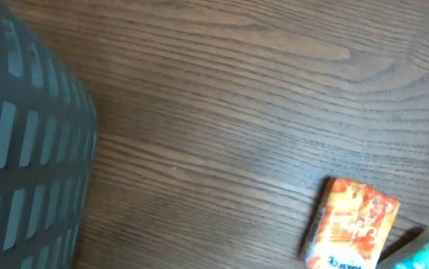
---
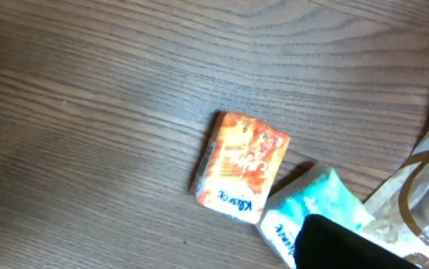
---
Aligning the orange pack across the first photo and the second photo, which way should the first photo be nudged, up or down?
up
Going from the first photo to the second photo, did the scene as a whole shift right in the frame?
no
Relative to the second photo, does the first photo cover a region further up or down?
up
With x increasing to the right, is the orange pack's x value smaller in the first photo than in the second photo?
no
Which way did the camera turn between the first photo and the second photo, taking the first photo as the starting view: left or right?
right
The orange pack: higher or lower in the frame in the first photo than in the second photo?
lower
